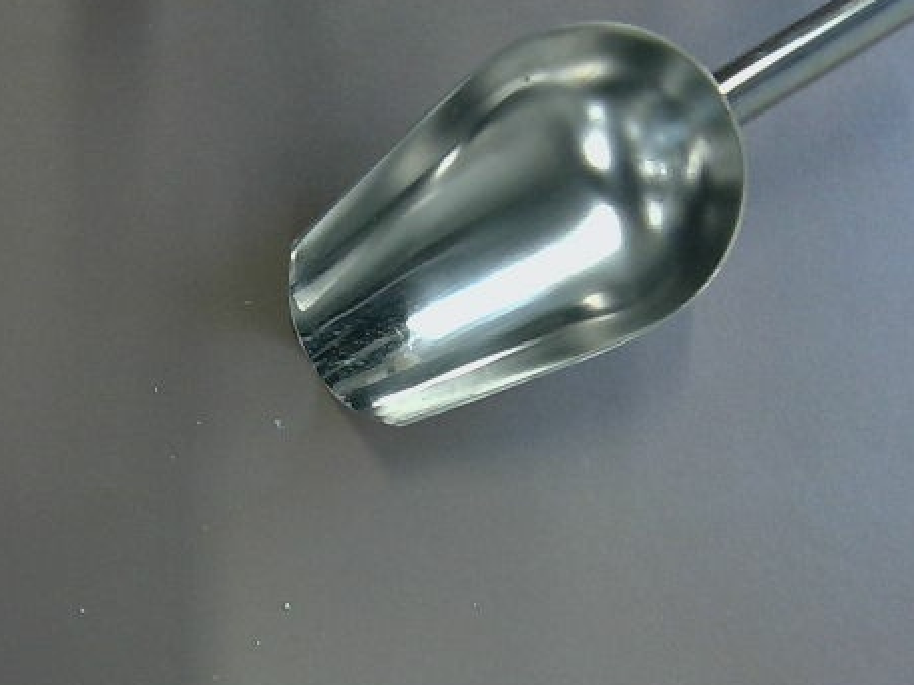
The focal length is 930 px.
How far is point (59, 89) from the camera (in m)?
0.32
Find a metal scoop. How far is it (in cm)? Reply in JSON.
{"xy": [557, 207], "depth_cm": 29.9}
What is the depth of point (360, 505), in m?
0.32
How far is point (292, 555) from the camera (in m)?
0.32
